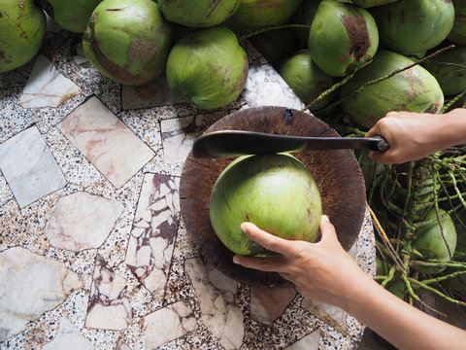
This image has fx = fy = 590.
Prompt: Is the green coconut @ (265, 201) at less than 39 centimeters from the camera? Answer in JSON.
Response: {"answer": false}

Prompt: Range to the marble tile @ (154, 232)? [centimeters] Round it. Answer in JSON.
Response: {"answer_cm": 110}

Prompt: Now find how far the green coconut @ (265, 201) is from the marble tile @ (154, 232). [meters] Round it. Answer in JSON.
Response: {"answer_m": 0.28}

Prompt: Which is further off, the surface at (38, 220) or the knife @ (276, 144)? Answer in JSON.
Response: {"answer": "surface at (38, 220)"}

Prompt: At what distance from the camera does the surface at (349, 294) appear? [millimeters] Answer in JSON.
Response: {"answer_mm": 910}

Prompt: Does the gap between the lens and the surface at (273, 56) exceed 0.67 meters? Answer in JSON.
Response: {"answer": true}

